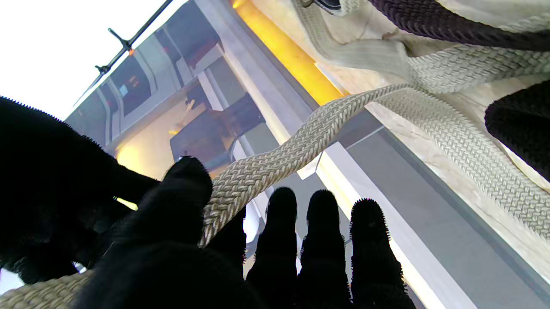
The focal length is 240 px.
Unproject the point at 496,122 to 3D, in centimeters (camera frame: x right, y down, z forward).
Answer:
(13.8, -2.4, 14.0)

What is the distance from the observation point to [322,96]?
51.9cm

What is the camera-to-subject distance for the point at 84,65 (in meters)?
0.892

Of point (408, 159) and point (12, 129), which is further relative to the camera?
point (408, 159)

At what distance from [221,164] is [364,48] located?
36.1 centimetres

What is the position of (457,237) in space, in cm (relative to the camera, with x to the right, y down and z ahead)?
(26.8, 10.7, 33.1)

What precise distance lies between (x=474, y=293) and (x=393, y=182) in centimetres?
17.4

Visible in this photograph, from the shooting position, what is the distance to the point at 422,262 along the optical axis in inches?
13.02

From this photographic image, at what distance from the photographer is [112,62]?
35.84 inches

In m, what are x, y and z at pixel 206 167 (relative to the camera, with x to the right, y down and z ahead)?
(-0.144, 0.012, 0.545)

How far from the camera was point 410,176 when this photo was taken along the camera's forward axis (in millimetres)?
388

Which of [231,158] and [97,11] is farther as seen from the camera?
[97,11]

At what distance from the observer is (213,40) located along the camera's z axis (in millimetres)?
754

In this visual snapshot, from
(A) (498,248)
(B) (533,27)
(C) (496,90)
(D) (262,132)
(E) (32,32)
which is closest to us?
(B) (533,27)

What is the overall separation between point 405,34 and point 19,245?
33.1 centimetres

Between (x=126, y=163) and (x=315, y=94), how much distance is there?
22.28 inches

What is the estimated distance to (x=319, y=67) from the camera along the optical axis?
55.3cm

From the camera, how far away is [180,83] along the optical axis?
73.6cm

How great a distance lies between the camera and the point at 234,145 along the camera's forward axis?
546 millimetres

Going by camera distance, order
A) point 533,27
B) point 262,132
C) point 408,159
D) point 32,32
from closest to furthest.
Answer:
1. point 533,27
2. point 408,159
3. point 262,132
4. point 32,32

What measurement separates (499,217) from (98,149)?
0.425 metres

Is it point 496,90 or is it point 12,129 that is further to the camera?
point 496,90

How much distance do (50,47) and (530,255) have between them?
4.343 feet
